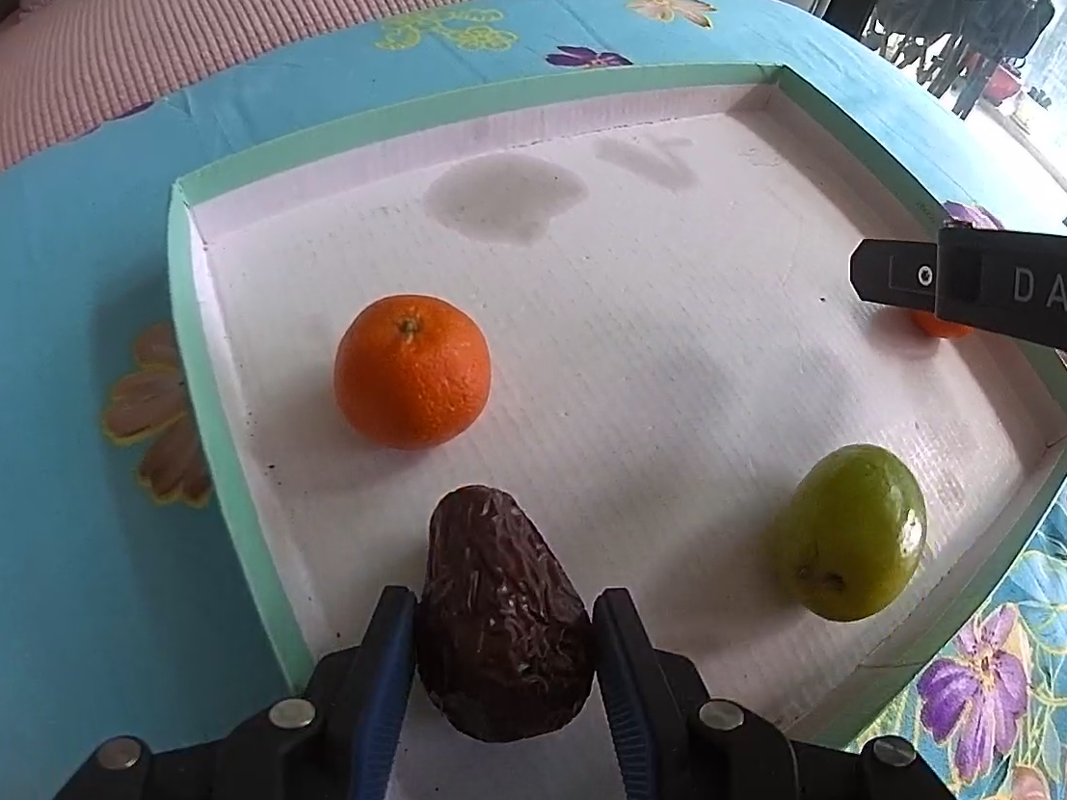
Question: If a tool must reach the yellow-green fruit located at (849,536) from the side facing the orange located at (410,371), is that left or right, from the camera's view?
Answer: left

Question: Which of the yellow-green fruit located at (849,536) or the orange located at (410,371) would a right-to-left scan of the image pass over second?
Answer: the orange

